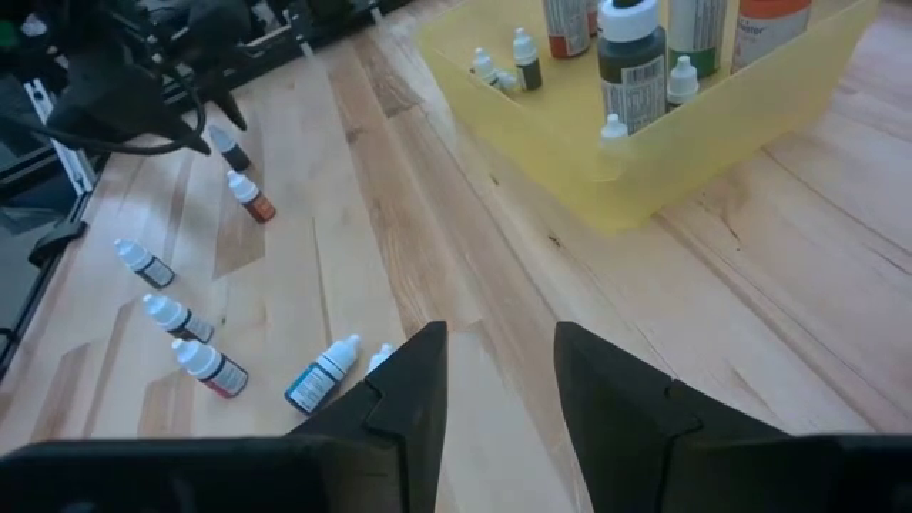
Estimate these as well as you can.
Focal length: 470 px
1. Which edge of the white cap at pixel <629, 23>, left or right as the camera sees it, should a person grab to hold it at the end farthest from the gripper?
right
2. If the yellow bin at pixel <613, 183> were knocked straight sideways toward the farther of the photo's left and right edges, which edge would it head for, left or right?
left
